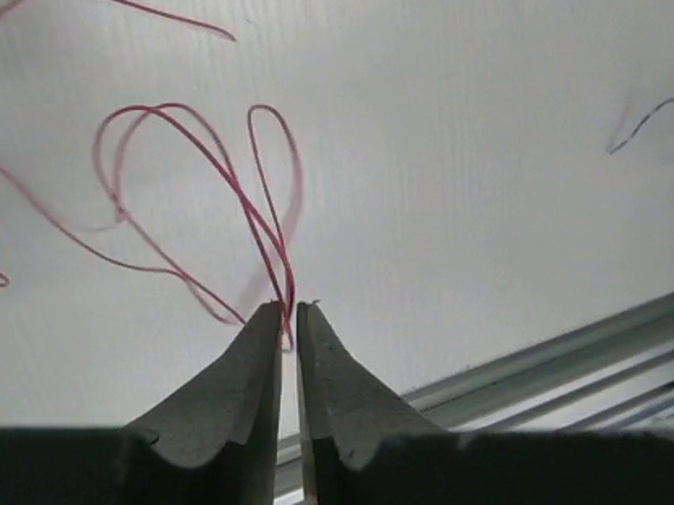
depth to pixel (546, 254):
0.373 m
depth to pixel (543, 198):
0.354 m
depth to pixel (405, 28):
0.279 m
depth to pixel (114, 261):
0.263 m
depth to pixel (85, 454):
0.032 m
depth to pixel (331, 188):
0.295 m
